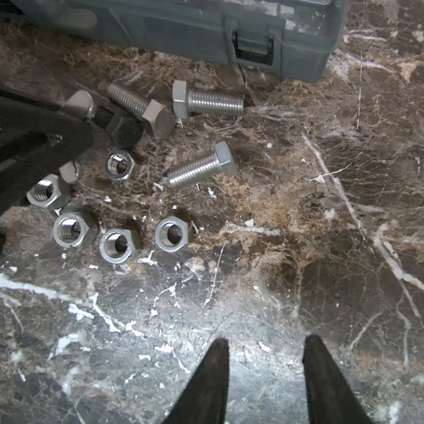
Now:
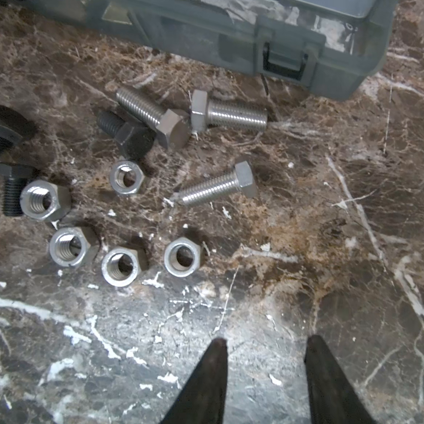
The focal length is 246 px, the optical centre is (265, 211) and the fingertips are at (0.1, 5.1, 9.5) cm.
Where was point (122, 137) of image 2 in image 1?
[112, 127]
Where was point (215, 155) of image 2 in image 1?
[199, 141]
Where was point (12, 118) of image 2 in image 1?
[17, 119]
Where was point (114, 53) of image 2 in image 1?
[104, 55]
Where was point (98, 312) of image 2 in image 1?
[98, 290]
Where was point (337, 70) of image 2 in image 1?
[300, 51]
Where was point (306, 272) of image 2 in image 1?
[288, 244]
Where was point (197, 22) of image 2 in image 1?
[172, 17]
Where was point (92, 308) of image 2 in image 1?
[93, 287]
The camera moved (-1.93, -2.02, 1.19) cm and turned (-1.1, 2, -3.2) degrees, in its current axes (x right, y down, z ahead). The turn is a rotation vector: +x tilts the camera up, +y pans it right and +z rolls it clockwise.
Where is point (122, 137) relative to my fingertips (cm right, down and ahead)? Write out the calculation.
Same point in image 1: (112, 127)
Lens distortion: small
Without the rotation = (112, 127) rotated by (1.1, -2, 3.2) degrees = (104, 111)
Parallax in y = 111 - 137 = -26 px
Pixels from centre = 111 - 211 = -100 px
Depth = (focal length * move down - pixels from centre * move ahead) / parallax = (246 * (-2.02) - (-100) * 1.19) / (-26) = (-496.92 - (-119)) / (-26) = -377.92 / (-26) = 14.5 cm
Right of the camera ≈ -8.5 cm
Down from the camera ≈ -4.1 cm
Offset = (right, down, depth) - fingertips = (-8.5, -4.1, 14.5) - (0.1, 5.1, 9.5) = (-8.6, -9.2, 5.0) cm
Between the fingers? no
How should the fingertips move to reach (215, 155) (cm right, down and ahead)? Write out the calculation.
Same point in image 1: (199, 141)
Lens distortion: small
Without the rotation = (199, 141) rotated by (1.1, -2, 3.2) degrees = (194, 131)
Parallax in y = 131 - 155 = -24 px
Pixels from centre = 131 - 211 = -80 px
Depth = (focal length * move down - pixels from centre * move ahead) / parallax = (246 * (-2.02) - (-80) * 1.19) / (-24) = (-496.92 - (-95.2)) / (-24) = -401.72 / (-24) = 16.7 cm
Right of the camera ≈ -3.4 cm
Down from the camera ≈ -3.6 cm
Offset = (right, down, depth) - fingertips = (-3.4, -3.6, 16.7) - (0.1, 5.1, 9.5) = (-3.5, -8.7, 7.2) cm
Between the fingers? no
